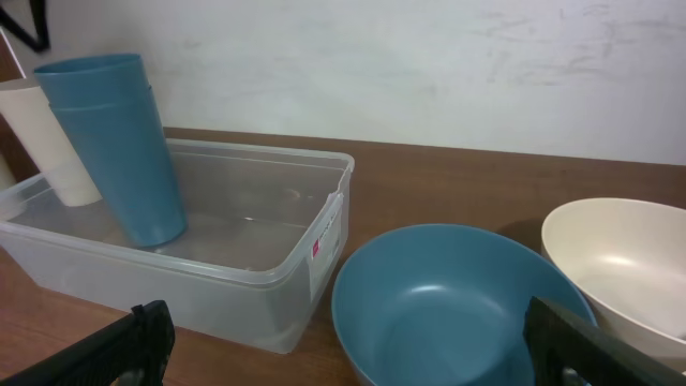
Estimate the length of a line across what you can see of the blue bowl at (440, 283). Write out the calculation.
Actual size ≈ 16.5 cm
Edges: (332, 305), (587, 305)
Size in pixels = 587 − 332 = 255 px
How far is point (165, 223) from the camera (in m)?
0.398
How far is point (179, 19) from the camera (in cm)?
63.7
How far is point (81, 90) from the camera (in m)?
0.298
